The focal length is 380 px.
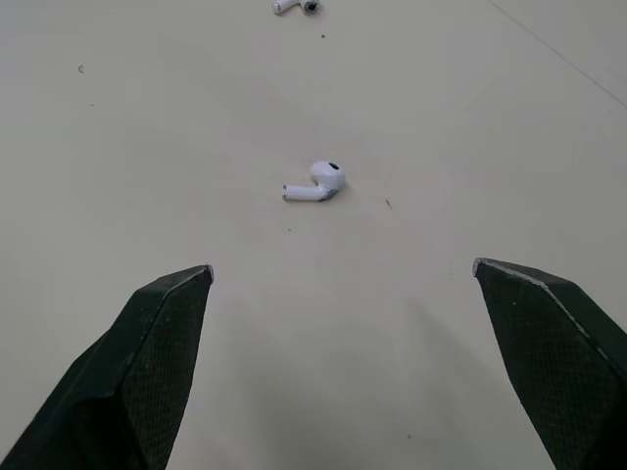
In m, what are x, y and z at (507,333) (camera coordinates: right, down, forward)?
(0.044, 0.022, 0.086)

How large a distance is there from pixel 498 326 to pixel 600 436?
0.033 m

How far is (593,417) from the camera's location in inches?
2.37

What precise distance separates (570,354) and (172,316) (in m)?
0.073

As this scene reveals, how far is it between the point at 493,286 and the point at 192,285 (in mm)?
72

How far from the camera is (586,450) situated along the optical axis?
0.203 ft

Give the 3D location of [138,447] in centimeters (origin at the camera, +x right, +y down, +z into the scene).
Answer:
(-2.8, 3.4, 6.0)

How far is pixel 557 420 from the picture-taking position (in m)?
0.069

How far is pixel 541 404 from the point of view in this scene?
2.89 inches

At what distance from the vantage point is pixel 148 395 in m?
0.063

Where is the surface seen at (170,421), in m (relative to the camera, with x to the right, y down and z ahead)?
(-0.027, 0.035, 0.072)

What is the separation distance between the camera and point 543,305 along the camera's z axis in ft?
0.239

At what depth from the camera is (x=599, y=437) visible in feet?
0.195

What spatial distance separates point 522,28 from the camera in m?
0.273

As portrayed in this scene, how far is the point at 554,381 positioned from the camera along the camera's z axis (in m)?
0.069

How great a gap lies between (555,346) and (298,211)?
12.3cm
